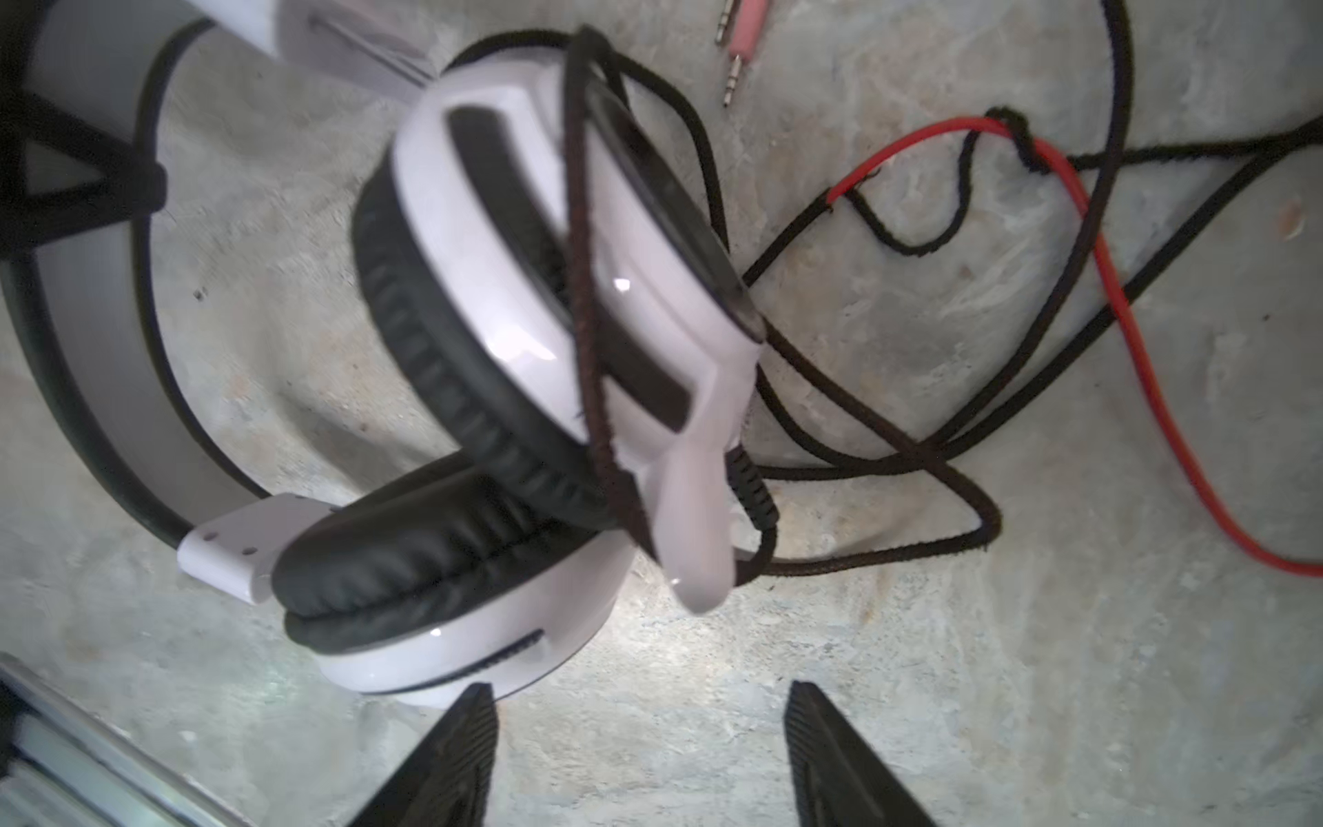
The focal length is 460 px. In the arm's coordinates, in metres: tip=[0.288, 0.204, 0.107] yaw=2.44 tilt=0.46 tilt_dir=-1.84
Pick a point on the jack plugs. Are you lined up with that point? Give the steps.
Jack plugs: at (746, 31)
Where the gripper would land: (680, 566)
Offset right in the picture ≈ 0.024 m
Offset up in the picture ≈ 0.178 m
Picture right, in the arm's axes = (cos(yaw), sin(yaw)) = (cos(2.44), sin(2.44)) = (-0.764, 0.645)
Picture up, in the arm's axes = (-sin(yaw), cos(yaw)) = (-0.645, -0.764)
Move = offset right * picture right + offset up * picture up = 0.024 * (-0.764, 0.645) + 0.178 * (-0.645, -0.764) = (-0.133, -0.121) m
Target = tip + move = (0.288, 0.204) + (-0.133, -0.121) = (0.155, 0.083) m
Distance to move = sqrt((-0.133)^2 + (-0.121)^2) = 0.180 m
Lined up (within 0.02 m)? 0.180 >= 0.02, so no
